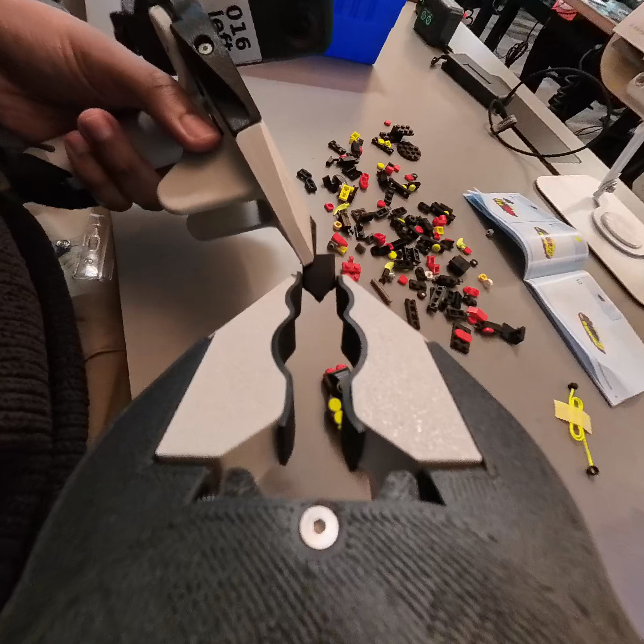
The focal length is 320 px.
**Distance from camera: which is greater, the small black lego plate near 318,274 or the desk near 195,274?**
desk

**Of the point at 69,431 and the point at 511,410, which one is farther from the camera?**
point at 511,410

**What's the camera depth reading for the point at 470,4 in m? A rough figure will do. Digits only.**
1.71

**What's the camera's distance to the point at 488,237 in m? A rough figure will do. Digits only.**
0.36

**Give the depth of the point at 540,59 relative to the camera. In m, please. A rough figure will do. Digits only.**
1.74

**Which is further into the scene, the point at 497,325 or the point at 140,2?**
point at 497,325

